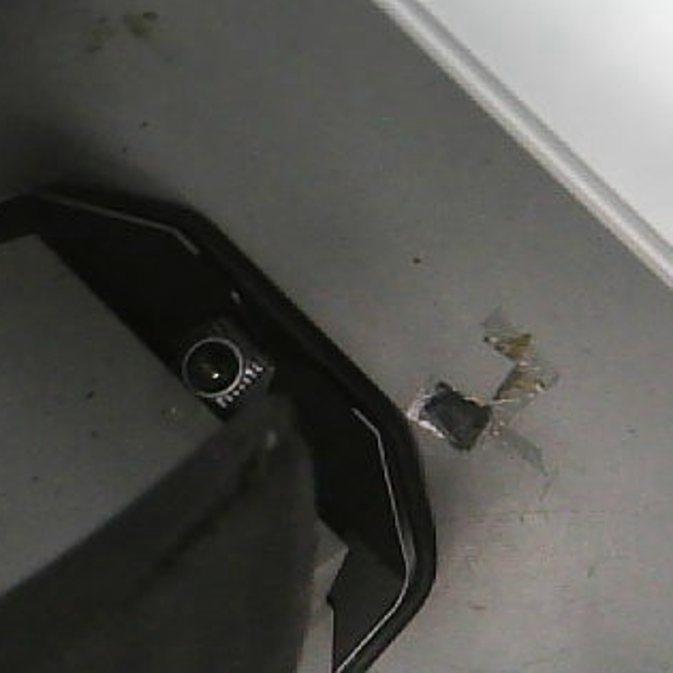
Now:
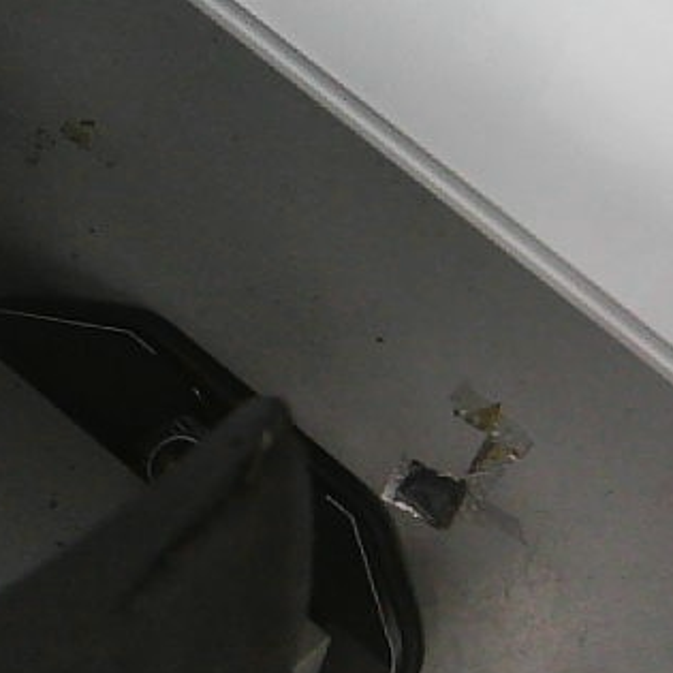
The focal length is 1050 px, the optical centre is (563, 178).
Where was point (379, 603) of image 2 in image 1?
[399, 516]
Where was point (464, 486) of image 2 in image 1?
[489, 411]
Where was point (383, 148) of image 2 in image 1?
[452, 68]
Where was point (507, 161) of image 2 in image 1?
[579, 92]
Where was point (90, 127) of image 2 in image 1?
[148, 22]
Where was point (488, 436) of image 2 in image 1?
[516, 366]
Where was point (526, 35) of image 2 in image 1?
out of view
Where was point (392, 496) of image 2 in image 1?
[417, 415]
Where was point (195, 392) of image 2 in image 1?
[234, 294]
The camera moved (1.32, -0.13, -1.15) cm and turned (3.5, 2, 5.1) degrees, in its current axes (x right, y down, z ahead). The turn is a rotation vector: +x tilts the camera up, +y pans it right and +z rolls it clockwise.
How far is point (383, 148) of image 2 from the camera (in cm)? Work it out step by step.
Same point in image 1: (452, 68)
Lens distortion: small
With the camera's turn undone = (452, 68) rotated by (-3.5, -2, -5.1) degrees = (409, 144)
Disparity in x = 409 - 383 = 26 px
Pixels from centre = 409 - 563 = -154 px
Depth = (focal length * move right - pixels from centre * move ahead) / disparity = (1050 * 1.32 - (-154) * (-1.15)) / 26 = (1386 - 177.1) / 26 = 1208.9 / 26 = 46.5 cm
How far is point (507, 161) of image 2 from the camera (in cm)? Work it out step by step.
Same point in image 1: (579, 92)
Lens distortion: small
With the camera's turn undone = (579, 92) rotated by (-3.5, -2, -5.1) degrees = (538, 157)
Disparity in x = 538 - 507 = 31 px
Pixels from centre = 538 - 563 = -25 px
Depth = (focal length * move right - pixels from centre * move ahead) / disparity = (1050 * 1.32 - (-25) * (-1.15)) / 31 = (1386 - 28.75) / 31 = 1357.25 / 31 = 43.8 cm
